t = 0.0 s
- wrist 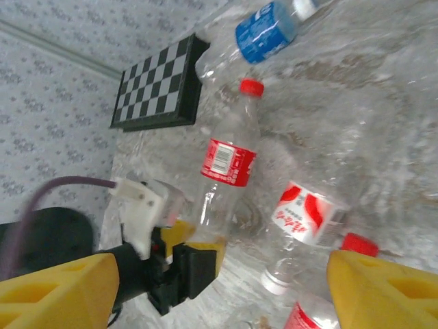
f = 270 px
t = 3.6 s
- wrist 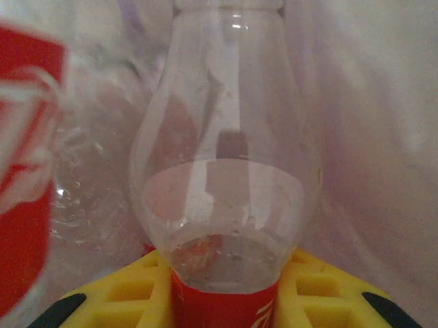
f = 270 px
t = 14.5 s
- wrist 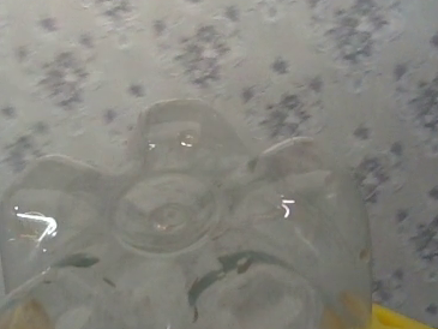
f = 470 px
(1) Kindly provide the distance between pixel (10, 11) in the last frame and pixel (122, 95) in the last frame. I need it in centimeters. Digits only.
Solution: 11.0
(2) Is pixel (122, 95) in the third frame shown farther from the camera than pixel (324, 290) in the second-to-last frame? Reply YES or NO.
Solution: YES
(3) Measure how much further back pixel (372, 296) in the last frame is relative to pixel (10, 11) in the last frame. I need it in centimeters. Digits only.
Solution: 10.7
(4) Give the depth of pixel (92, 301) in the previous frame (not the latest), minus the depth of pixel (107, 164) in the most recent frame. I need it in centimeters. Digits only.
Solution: -34.8
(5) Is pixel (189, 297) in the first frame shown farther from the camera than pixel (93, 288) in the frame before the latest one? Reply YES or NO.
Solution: YES
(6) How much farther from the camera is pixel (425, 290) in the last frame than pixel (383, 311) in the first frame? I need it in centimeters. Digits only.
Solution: 39.2
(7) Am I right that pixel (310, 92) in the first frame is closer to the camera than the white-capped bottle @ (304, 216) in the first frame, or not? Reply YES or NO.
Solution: NO
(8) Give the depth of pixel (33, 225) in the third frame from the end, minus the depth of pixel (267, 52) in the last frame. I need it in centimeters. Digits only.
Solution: -16.9
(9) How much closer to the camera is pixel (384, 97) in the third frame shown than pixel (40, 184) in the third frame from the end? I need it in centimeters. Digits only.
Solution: 35.5
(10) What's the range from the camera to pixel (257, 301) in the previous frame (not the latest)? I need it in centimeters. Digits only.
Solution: 6.4
